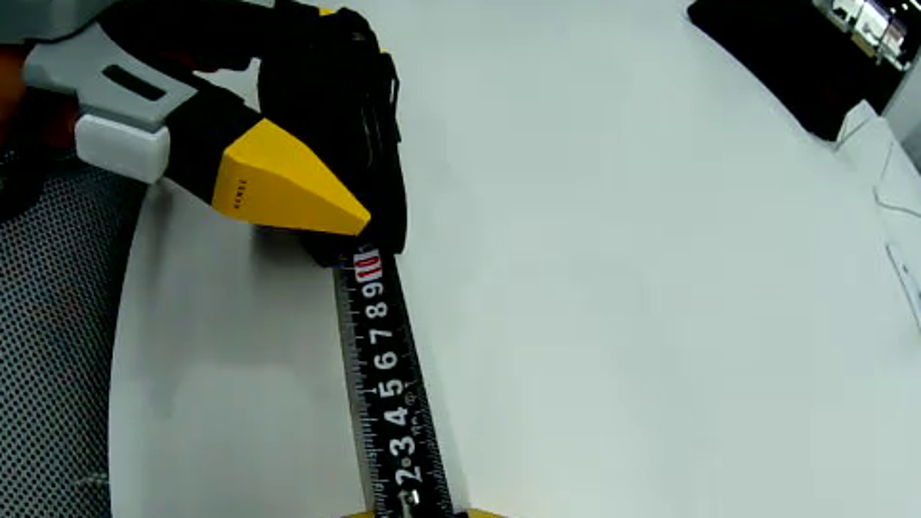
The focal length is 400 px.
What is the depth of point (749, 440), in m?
0.13
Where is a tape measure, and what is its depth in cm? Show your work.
Location: (392, 423)
Edges: (350, 403), (423, 387)
Size in the image = sqrt((423 - 350)**2 + (403 - 387)**2) = 75 px
Actual size ~ 2.3 cm
Distance = focal length * actual size / size in the image = 400 * 2.3 / 75 = 12.3 cm
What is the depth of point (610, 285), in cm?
16.1
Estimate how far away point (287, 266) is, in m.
0.17
